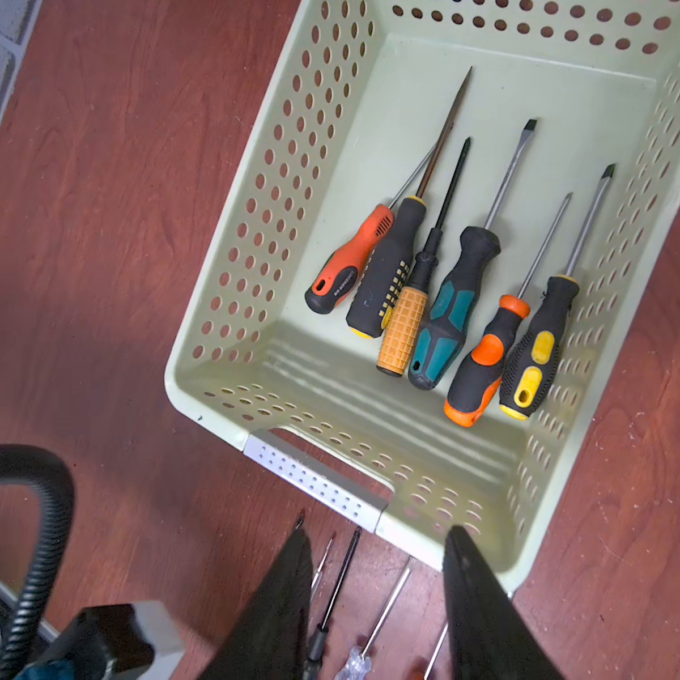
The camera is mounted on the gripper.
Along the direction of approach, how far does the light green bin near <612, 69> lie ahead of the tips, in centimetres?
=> roughly 22.6cm
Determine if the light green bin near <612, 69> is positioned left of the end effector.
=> no
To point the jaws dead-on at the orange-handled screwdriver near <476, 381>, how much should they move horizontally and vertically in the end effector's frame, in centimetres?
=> 5.3cm to the right, 3.6cm down
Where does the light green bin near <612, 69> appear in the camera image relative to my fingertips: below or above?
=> above
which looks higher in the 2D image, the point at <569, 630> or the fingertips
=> the fingertips
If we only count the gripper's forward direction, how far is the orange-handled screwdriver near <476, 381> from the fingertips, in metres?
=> roughly 0.130m
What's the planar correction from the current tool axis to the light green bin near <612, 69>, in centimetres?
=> 14.3cm to the right, 12.1cm up
